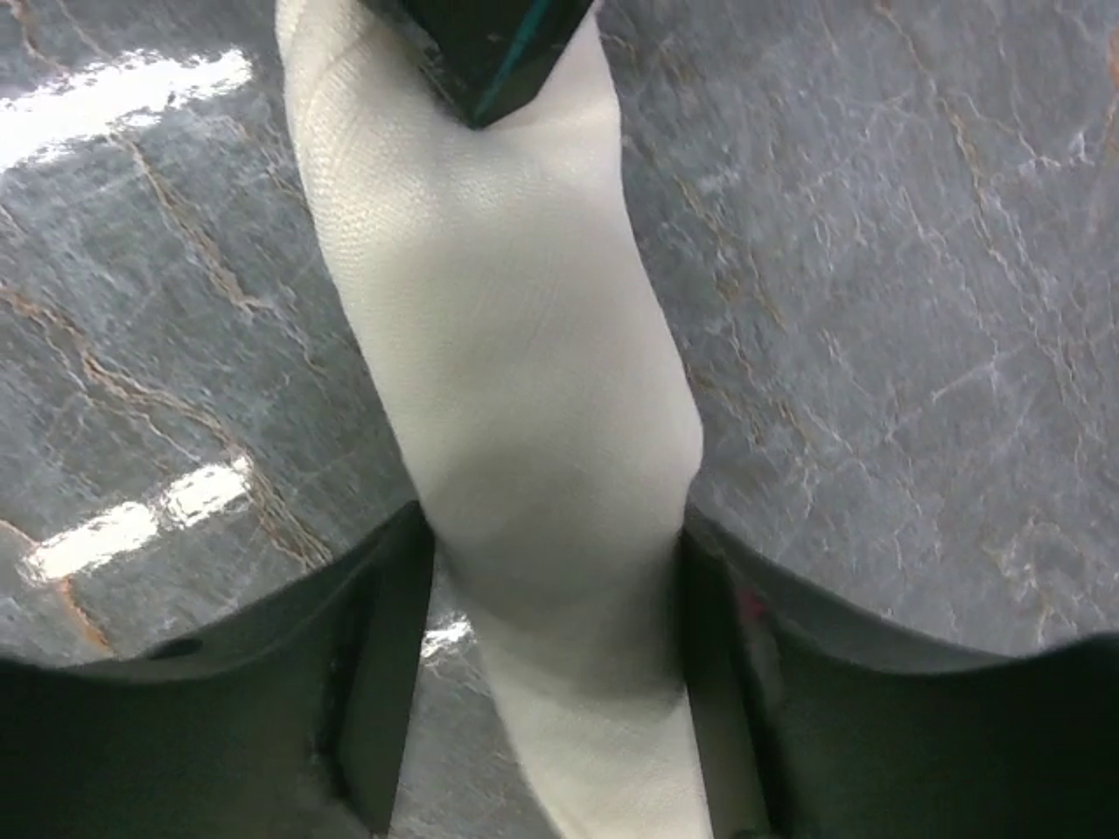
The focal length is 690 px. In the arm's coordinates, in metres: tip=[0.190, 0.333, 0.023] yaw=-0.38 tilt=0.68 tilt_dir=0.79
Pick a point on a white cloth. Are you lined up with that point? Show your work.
White cloth: pixel (502, 310)
Going straight down, the gripper lands at: (547, 516)
Gap right in the picture ≈ -0.013 m
Gap up in the picture ≈ 0.046 m
Picture right, in the arm's axes = (cos(yaw), sin(yaw)) = (cos(-0.38), sin(-0.38)) = (0.929, -0.371)
Picture up, in the arm's axes = (-sin(yaw), cos(yaw)) = (0.371, 0.929)
Move = gap right * picture right + gap up * picture up = -0.013 * (0.929, -0.371) + 0.046 * (0.371, 0.929) = (0.005, 0.048) m
Target = tip + move = (0.190, 0.333) + (0.005, 0.048) = (0.195, 0.381) m
Length of the move = sqrt(0.005^2 + 0.048^2) = 0.048 m
Lined up (within 0.02 m)? 0.048 >= 0.02, so no
